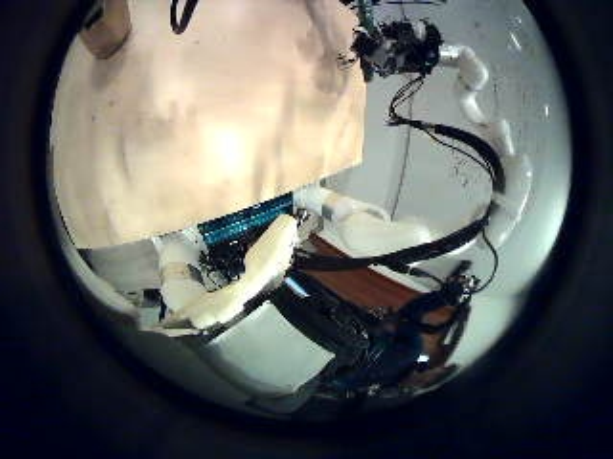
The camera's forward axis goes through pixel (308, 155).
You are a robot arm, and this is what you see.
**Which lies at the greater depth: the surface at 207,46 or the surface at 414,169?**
The surface at 414,169.

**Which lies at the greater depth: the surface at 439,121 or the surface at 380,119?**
The surface at 380,119.

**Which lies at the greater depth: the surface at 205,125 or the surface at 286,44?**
The surface at 286,44.

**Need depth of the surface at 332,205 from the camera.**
Roughly 0.426 metres.

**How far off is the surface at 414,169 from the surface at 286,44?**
Roughly 1.106 metres.

